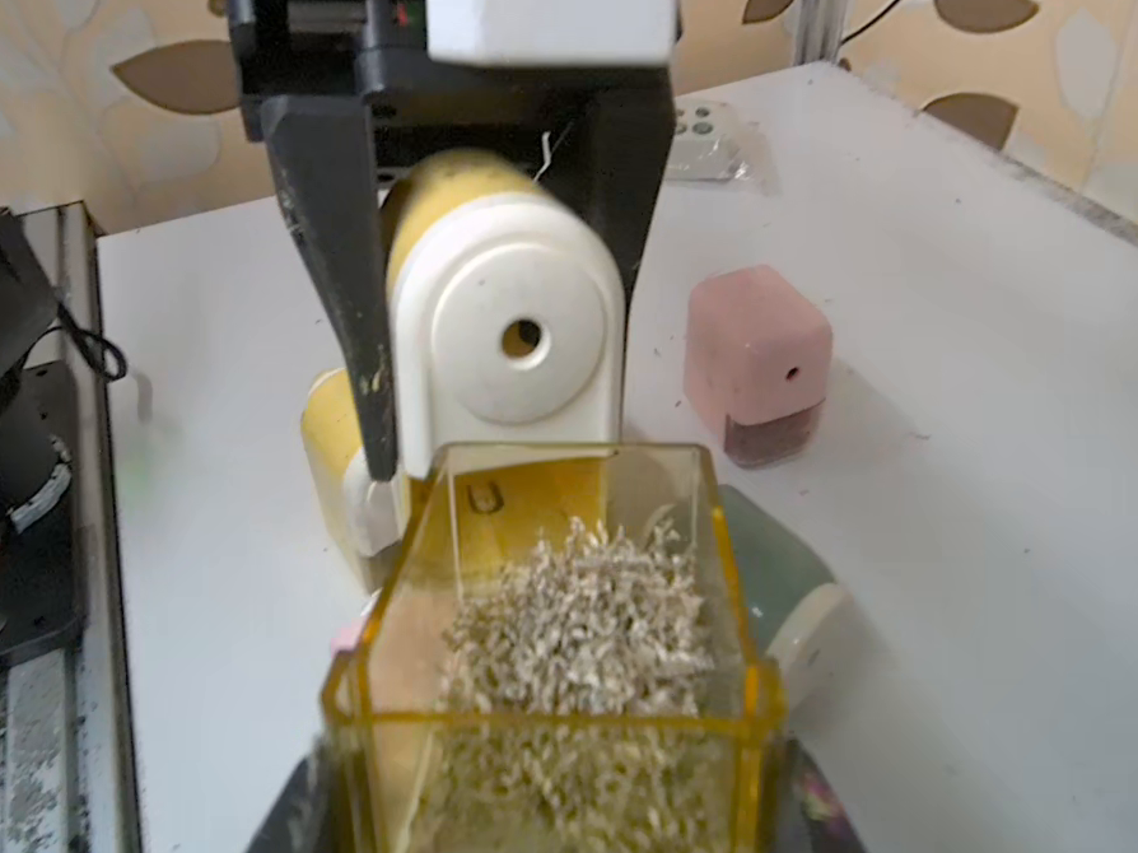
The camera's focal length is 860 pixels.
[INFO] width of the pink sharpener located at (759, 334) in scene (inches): 3
